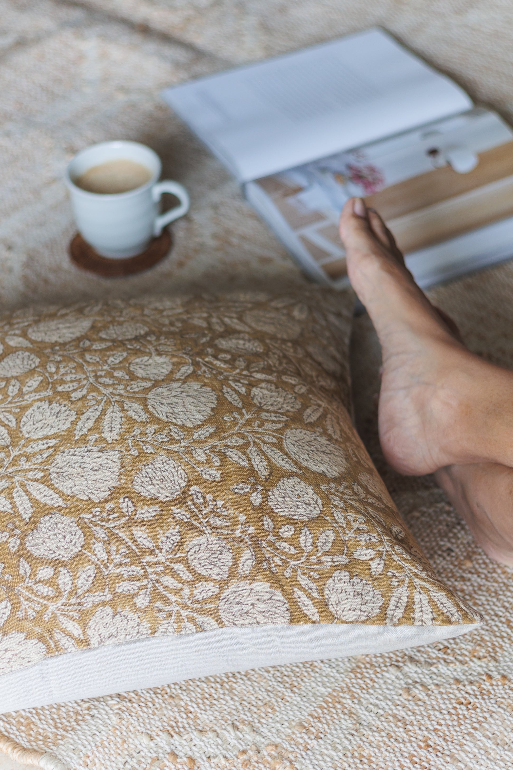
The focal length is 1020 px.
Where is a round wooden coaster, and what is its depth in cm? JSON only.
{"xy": [118, 266], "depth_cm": 93.6}
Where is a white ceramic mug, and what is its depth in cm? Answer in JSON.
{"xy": [122, 209], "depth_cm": 86.6}
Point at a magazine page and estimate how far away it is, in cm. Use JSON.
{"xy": [313, 102], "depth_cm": 102.4}
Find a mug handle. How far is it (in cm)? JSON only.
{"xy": [172, 212], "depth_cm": 92.5}
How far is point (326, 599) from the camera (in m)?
0.64
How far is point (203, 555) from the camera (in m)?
0.63
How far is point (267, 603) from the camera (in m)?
0.64
